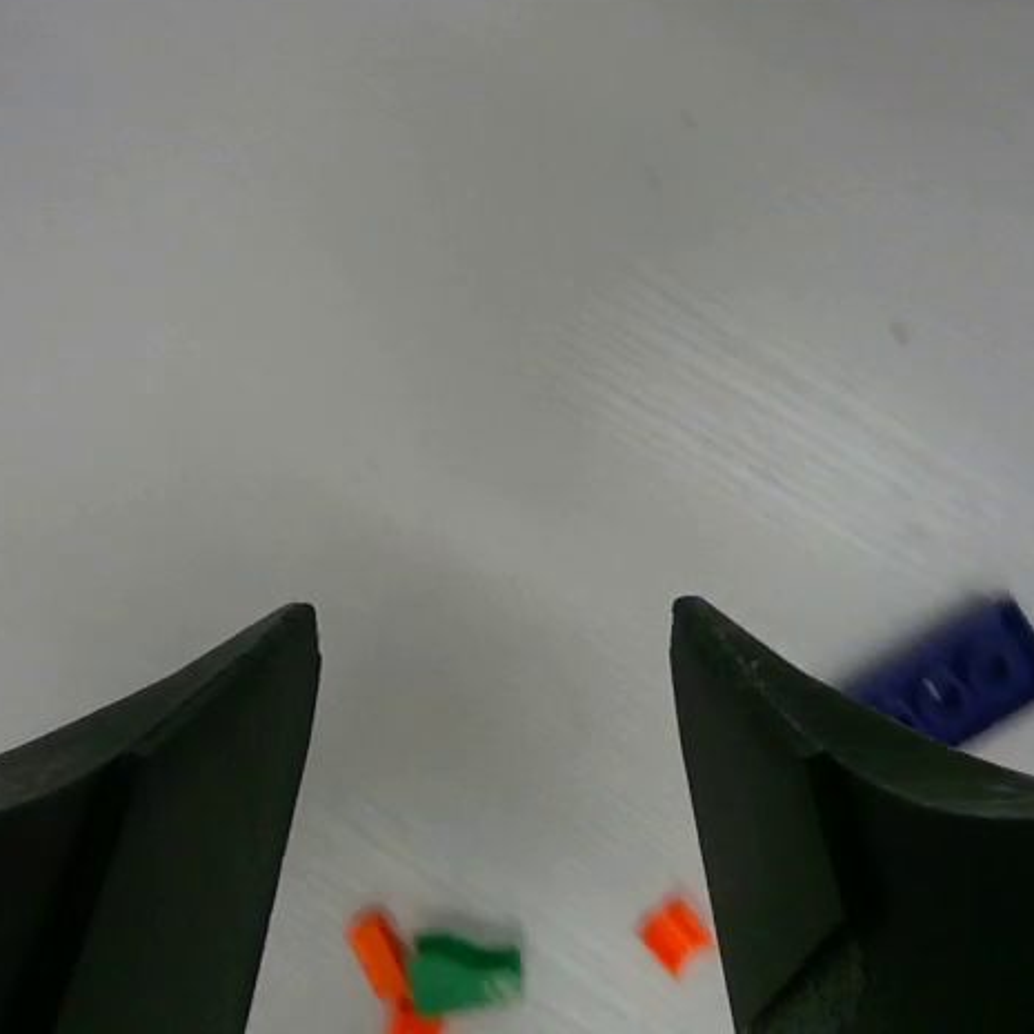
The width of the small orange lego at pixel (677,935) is 1.8 cm.
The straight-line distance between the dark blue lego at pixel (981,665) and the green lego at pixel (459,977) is 17.8 cm.
